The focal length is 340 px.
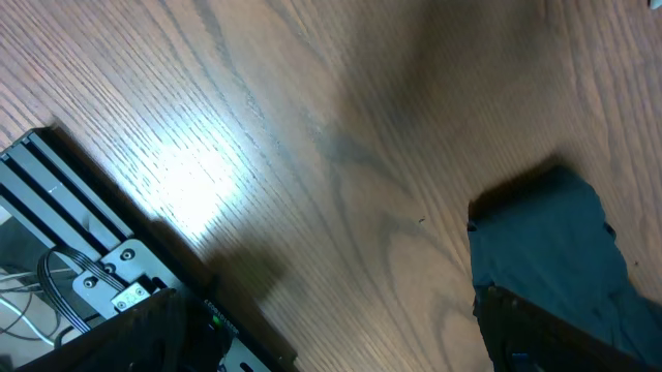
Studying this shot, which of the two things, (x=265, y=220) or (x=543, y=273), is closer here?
(x=265, y=220)

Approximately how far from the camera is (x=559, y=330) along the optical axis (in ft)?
0.216

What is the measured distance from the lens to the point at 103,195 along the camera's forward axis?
10.61 inches

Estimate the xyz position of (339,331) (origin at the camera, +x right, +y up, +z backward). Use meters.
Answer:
(0.006, -0.148, -0.341)

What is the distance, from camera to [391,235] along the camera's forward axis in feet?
1.058

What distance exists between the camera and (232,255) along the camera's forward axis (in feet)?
1.012

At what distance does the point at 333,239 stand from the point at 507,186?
0.177m

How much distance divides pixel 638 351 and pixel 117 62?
0.598 metres

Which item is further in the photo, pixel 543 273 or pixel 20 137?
pixel 543 273

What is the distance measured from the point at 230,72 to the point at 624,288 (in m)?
0.454

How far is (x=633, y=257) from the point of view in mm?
365

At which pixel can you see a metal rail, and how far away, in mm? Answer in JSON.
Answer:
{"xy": [62, 218], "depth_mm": 263}

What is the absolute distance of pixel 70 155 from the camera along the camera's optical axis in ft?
0.870

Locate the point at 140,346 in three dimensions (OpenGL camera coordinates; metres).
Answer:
(-0.043, -0.036, -0.074)

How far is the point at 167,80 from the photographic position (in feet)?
0.875

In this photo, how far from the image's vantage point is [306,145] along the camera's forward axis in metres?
0.293

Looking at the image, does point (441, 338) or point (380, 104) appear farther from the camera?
point (441, 338)
